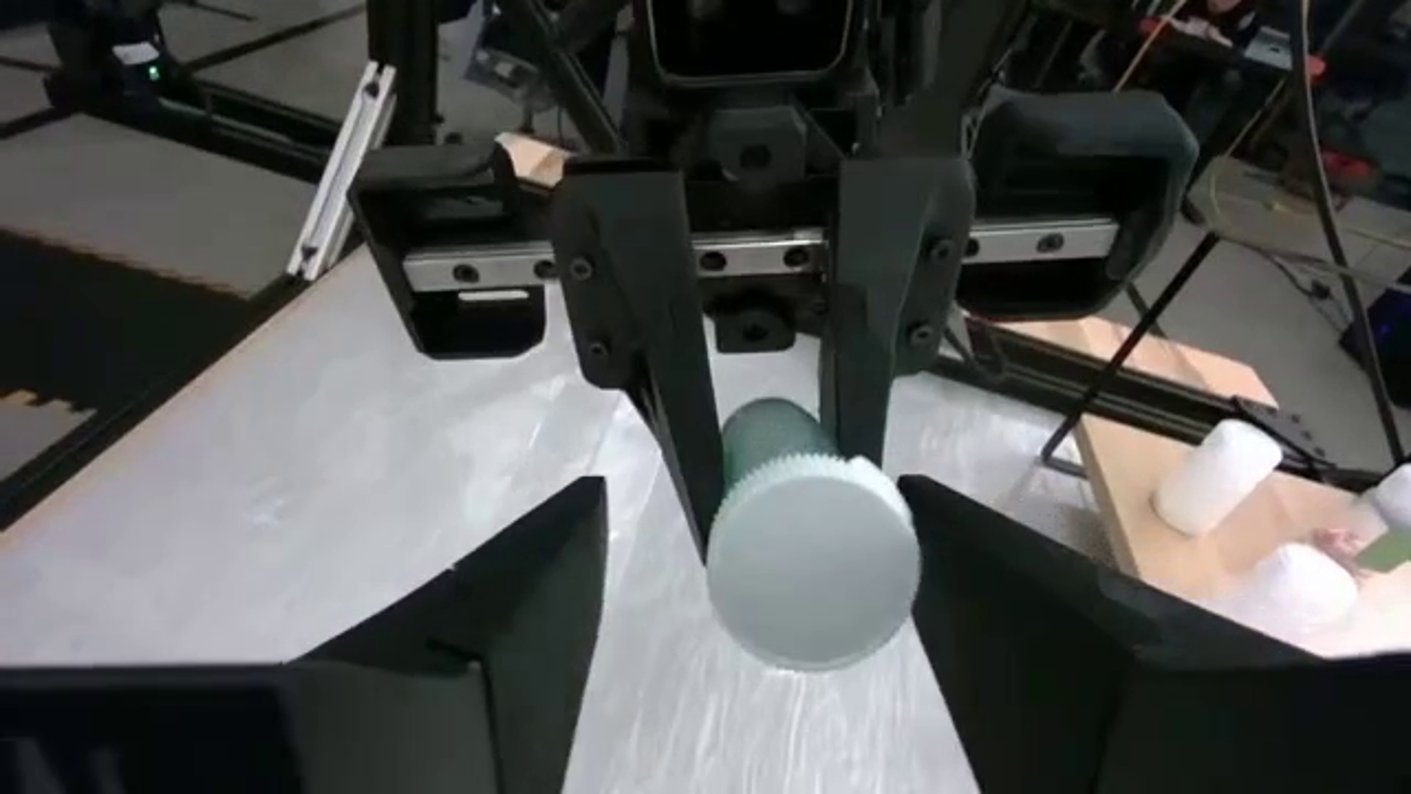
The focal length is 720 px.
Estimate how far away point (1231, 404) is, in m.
0.574
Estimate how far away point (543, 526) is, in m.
0.087
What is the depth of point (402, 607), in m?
0.068
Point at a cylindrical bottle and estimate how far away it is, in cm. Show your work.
Location: (1237, 455)
Edges: (1168, 524), (1260, 432)
Size in pixels = sqrt((1260 - 1168)^2 + (524 - 432)^2) = 130 px
True size ≈ 6.6 cm
Depth = focal length * true size / size in pixels = 720 * 6.6 / 130 = 36.6 cm
